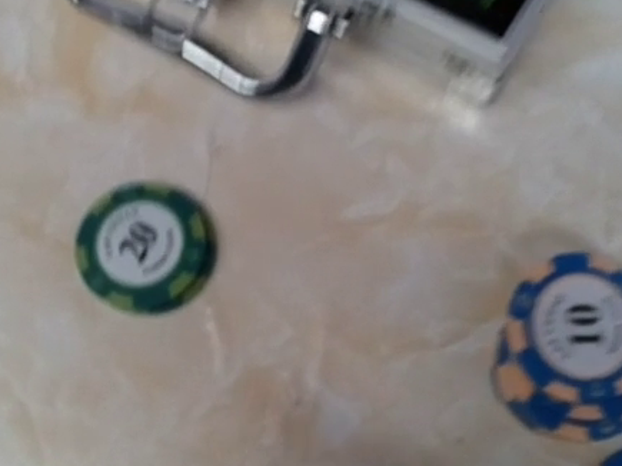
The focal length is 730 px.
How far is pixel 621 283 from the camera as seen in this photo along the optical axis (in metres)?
0.186

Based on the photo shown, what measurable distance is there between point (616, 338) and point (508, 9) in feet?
0.329

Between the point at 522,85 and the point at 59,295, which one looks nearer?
the point at 59,295

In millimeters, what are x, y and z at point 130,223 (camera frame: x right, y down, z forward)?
(-54, -3, 214)

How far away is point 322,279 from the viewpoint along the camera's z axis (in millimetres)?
215

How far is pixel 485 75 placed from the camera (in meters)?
0.217

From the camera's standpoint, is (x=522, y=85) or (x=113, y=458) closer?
(x=113, y=458)

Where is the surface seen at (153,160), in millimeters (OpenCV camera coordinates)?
(-50, -23, 228)

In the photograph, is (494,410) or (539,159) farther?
(539,159)

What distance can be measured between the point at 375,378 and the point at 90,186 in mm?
107

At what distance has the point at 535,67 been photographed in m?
0.240

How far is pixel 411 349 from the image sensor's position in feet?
0.682

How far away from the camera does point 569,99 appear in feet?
0.773

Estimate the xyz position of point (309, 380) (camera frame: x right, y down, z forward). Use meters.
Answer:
(0.000, 0.042, 0.205)

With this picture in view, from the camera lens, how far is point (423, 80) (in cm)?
23.8

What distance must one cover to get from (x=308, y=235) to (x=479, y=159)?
60 millimetres

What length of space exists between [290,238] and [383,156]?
4.0cm

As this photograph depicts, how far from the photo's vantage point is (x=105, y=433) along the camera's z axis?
0.199 meters

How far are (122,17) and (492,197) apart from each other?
5.36 inches

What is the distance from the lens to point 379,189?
0.738 ft
